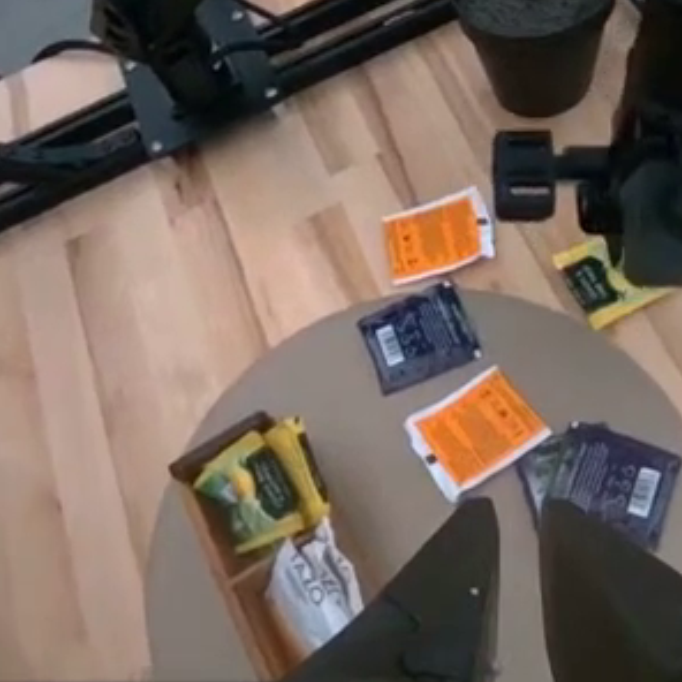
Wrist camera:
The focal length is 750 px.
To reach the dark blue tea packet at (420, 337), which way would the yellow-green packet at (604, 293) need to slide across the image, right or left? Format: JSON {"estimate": "left"}
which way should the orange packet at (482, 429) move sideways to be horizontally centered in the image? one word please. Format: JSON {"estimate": "left"}
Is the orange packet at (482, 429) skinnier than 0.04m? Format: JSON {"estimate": false}
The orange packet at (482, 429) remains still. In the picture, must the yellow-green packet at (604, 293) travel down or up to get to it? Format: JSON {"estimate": "down"}
